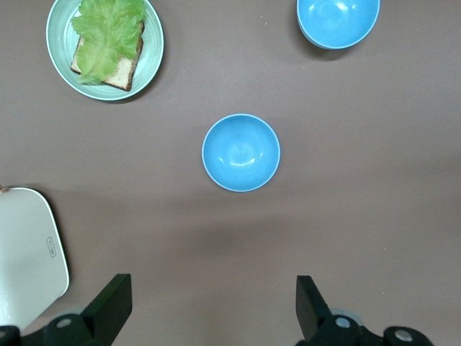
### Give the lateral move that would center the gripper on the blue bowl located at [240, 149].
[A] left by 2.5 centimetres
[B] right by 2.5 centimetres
[B] right by 2.5 centimetres

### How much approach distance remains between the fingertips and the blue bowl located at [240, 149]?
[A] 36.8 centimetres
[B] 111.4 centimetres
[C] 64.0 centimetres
[A] 36.8 centimetres

